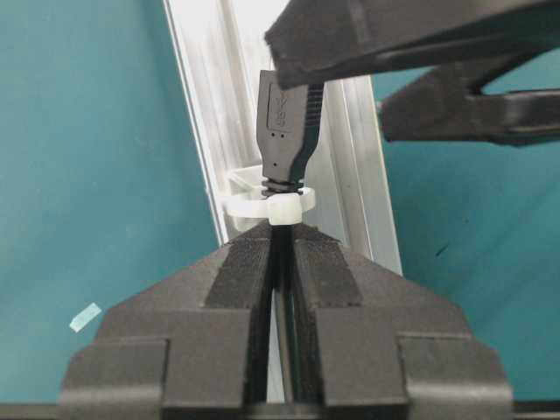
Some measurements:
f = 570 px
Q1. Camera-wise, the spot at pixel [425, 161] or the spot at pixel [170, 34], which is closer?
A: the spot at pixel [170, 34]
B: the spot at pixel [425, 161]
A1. A

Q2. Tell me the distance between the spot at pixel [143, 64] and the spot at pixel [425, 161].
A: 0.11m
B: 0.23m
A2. A

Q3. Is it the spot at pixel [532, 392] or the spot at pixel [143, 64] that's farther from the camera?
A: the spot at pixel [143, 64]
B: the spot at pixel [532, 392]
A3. B

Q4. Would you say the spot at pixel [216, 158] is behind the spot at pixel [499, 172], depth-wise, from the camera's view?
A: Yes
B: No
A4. B

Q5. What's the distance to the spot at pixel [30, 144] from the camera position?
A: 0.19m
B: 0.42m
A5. A

